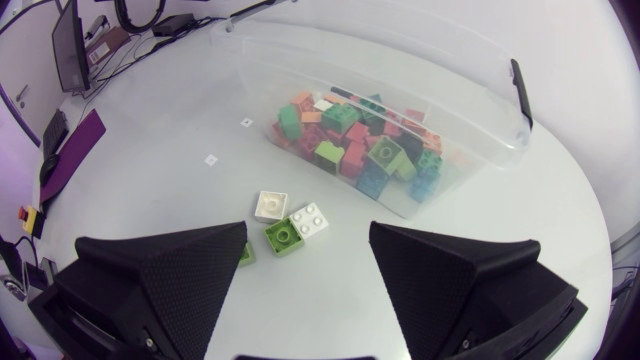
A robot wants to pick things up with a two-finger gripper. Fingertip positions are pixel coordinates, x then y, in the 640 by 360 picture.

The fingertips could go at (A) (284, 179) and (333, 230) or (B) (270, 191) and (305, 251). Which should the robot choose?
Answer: B

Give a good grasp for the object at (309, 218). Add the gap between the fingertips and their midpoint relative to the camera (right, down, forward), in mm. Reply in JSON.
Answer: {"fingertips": [[267, 256], [299, 198]], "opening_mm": 77, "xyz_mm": [-30, 65, 249]}

